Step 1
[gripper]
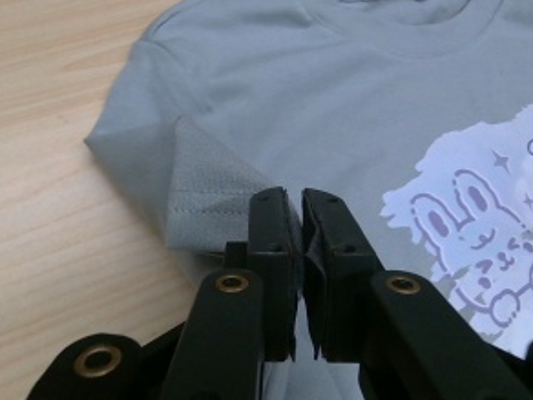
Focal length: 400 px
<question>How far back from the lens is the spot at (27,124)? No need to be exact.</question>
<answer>Approximately 17 cm</answer>
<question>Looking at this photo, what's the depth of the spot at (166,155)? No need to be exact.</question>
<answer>Approximately 16 cm</answer>
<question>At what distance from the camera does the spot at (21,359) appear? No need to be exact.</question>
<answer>Approximately 14 cm</answer>
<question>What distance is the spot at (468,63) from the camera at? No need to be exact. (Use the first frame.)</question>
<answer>Approximately 25 cm</answer>
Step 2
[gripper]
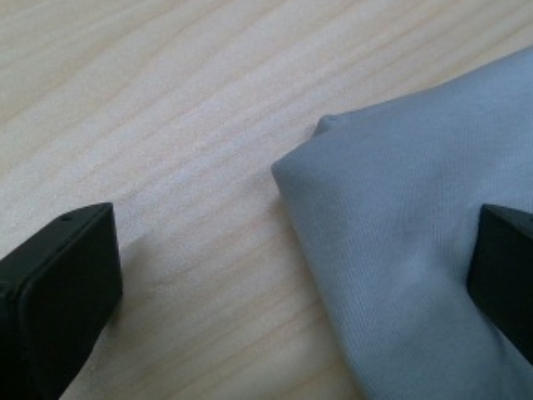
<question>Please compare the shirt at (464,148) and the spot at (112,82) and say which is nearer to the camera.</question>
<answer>The shirt at (464,148)</answer>
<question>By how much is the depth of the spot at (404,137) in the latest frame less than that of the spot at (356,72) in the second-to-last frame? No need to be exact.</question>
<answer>13 cm</answer>
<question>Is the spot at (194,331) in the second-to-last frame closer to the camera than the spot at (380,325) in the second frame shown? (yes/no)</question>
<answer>Yes</answer>
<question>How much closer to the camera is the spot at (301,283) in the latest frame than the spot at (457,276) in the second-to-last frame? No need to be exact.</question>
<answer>9 cm</answer>
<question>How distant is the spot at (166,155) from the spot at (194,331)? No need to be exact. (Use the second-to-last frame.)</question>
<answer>Approximately 11 cm</answer>
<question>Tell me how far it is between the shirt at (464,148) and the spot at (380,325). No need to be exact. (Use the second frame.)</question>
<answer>Approximately 5 cm</answer>
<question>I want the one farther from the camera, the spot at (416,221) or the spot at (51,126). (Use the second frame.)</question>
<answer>The spot at (51,126)</answer>
